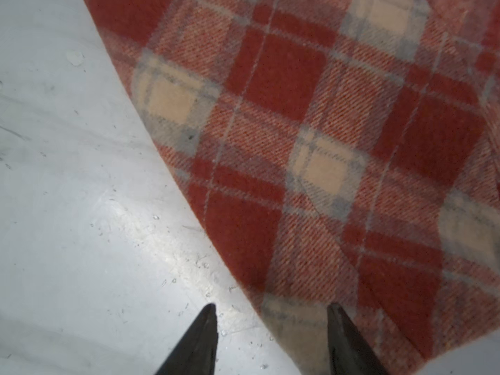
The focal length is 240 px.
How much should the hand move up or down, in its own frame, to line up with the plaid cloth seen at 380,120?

Up 2.2 inches

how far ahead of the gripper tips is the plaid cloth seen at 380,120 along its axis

2.8 inches

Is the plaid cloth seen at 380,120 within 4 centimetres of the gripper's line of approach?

Nope

